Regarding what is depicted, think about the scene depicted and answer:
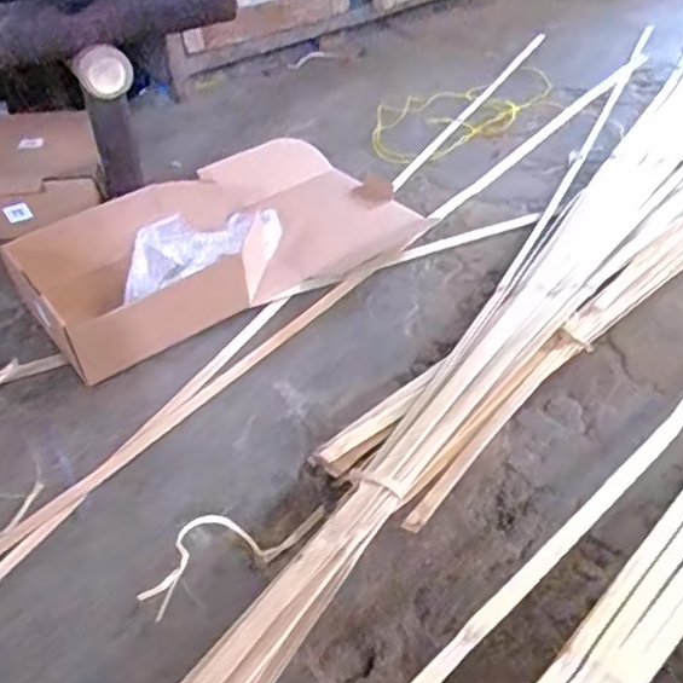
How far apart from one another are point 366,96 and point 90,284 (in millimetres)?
737

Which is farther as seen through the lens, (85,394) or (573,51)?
(573,51)

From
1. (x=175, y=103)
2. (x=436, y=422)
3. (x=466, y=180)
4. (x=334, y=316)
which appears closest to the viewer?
(x=436, y=422)

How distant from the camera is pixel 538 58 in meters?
1.596

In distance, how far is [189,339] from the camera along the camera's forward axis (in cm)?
100.3

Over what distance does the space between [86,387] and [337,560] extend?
0.453m

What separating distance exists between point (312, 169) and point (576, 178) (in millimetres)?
463

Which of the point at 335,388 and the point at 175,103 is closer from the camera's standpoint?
the point at 335,388

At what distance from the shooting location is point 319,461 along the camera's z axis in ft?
2.685

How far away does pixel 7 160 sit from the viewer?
117.7cm

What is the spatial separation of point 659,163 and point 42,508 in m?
1.092

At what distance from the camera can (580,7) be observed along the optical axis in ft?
5.859

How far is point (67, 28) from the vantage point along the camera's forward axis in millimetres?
1019

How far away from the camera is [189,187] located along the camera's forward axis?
1163mm

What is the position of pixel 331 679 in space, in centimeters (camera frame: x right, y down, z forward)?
(-0.9, 31.5, 66.5)

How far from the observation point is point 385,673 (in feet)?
2.200

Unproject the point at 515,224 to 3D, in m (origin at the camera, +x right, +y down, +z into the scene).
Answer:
(0.284, -0.191, 1.173)

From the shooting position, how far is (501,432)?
2.815 ft

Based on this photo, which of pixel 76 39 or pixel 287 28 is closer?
pixel 76 39

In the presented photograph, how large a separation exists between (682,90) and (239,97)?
89.8 centimetres

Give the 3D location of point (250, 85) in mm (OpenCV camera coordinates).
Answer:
(-192, -543, 1518)

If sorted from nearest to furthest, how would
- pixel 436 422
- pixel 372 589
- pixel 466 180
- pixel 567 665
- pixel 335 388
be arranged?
1. pixel 567 665
2. pixel 372 589
3. pixel 436 422
4. pixel 335 388
5. pixel 466 180

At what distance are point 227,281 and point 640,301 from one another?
1.883 ft
